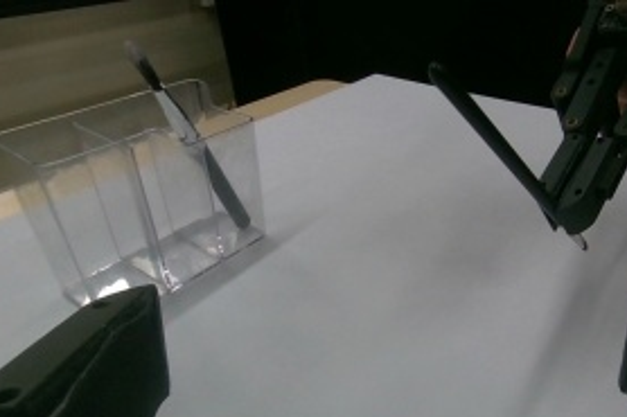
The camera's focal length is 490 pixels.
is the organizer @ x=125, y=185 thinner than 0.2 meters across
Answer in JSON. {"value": true}
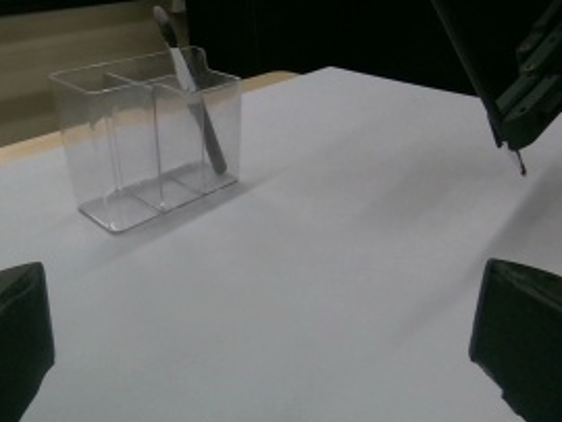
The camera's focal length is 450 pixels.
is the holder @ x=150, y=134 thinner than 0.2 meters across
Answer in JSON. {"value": true}
